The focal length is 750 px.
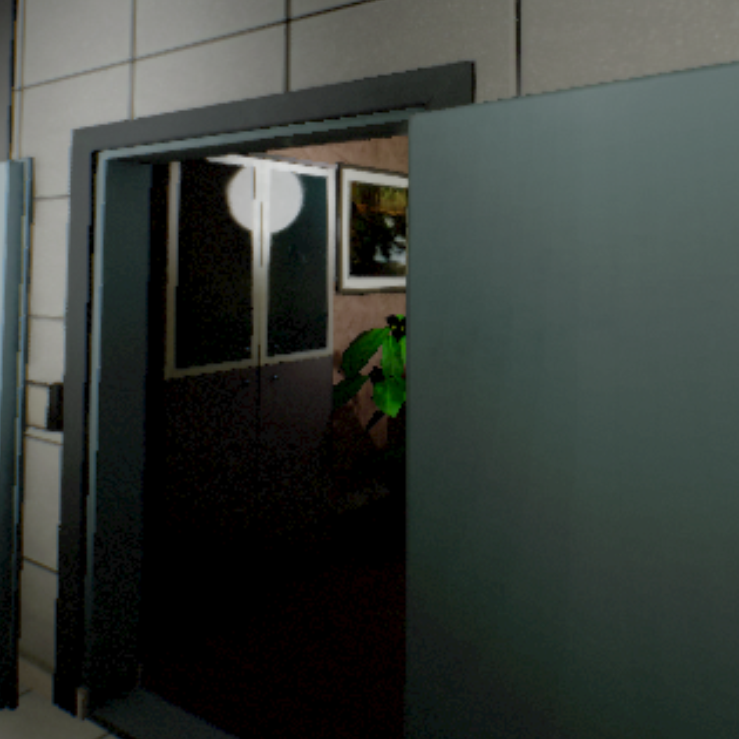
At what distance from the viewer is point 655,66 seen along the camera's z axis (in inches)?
59.6

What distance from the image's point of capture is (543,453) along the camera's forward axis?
1678 mm

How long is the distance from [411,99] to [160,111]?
1143mm

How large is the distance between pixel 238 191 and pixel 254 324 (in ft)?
2.19

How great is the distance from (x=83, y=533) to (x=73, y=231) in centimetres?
114

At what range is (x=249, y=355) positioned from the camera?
3.84 meters

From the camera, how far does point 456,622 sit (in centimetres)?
191

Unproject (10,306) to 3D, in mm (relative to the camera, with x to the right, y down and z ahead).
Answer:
(-1336, -270, 2985)

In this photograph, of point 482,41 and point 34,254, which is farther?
point 34,254

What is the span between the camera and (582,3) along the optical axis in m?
1.60

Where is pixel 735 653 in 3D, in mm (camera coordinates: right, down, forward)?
(673, 501, 1438)

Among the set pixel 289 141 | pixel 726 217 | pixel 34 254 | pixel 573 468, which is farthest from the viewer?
pixel 34 254

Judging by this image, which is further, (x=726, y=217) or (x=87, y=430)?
(x=87, y=430)

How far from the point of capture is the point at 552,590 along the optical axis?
1.71 metres

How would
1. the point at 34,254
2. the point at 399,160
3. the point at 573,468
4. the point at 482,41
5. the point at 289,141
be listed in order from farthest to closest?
1. the point at 399,160
2. the point at 34,254
3. the point at 289,141
4. the point at 482,41
5. the point at 573,468

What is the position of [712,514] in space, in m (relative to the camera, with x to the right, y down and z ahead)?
(0.65, 0.26, 1.43)

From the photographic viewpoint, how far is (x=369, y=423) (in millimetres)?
5059

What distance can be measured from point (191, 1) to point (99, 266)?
41.8 inches

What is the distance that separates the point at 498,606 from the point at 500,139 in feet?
3.48

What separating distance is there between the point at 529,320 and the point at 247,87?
1.30 meters

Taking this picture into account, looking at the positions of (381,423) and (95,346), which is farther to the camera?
(381,423)

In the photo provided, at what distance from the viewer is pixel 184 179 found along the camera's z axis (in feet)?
11.2

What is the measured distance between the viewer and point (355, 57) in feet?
6.73
